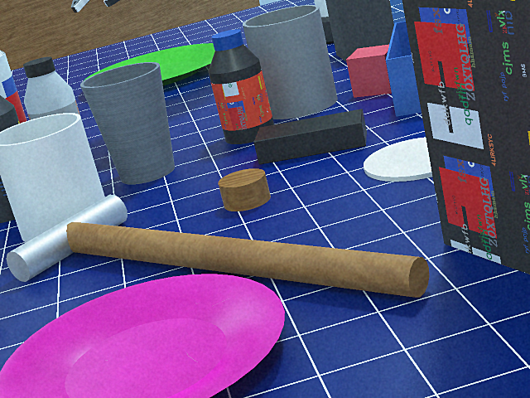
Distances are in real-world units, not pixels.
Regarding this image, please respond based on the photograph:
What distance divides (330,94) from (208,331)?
1.563 ft

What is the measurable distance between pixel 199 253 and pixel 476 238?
194 millimetres

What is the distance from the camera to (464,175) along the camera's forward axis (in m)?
0.599

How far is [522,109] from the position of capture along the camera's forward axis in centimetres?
53.2

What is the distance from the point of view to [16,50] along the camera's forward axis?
502.4cm

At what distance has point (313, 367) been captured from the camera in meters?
0.538

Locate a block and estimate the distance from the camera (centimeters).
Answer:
(368,71), 101.4 centimeters

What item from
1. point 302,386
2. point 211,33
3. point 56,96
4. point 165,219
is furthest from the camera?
point 211,33

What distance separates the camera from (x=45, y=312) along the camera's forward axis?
0.690 m

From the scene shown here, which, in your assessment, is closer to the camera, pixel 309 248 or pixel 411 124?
pixel 309 248

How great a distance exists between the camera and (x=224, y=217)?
2.578 feet

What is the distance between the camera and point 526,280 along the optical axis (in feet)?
1.889

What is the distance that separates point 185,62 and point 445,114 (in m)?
0.839

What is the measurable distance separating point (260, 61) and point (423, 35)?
1.423 ft

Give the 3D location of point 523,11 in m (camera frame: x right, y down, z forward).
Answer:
(0.136, -0.099, 0.504)

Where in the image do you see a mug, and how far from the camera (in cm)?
[48,172], 80.0 cm

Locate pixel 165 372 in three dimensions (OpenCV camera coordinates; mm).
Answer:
(-59, 102, 562)

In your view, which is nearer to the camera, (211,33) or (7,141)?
(7,141)

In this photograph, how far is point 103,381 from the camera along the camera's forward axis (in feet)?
1.868
